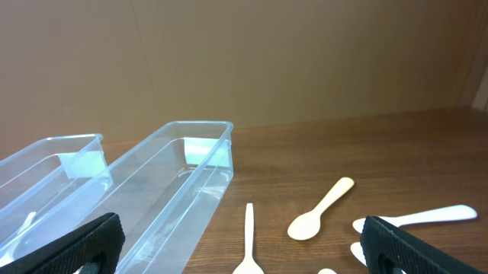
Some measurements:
What's the distance between the gripper's fingertips and the container near (162, 186)? Roughly is fine.
36 centimetres

